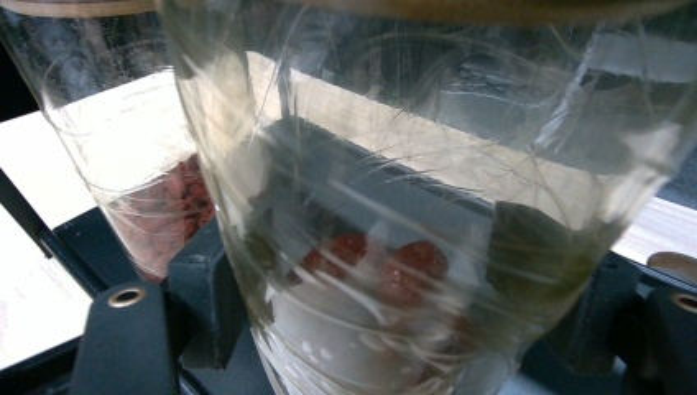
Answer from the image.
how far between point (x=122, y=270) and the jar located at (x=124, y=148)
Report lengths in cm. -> Somewhere around 10.8 centimeters.
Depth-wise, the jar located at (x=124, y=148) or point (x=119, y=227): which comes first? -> the jar located at (x=124, y=148)
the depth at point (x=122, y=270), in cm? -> Roughly 20.2 centimeters from the viewpoint.
